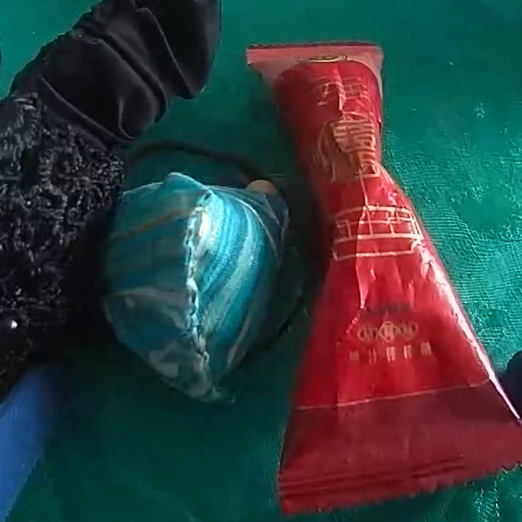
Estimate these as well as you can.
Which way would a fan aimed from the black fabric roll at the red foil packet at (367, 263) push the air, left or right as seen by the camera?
Right.
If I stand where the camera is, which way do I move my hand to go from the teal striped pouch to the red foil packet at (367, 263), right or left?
Right.
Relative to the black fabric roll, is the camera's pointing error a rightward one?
Yes.
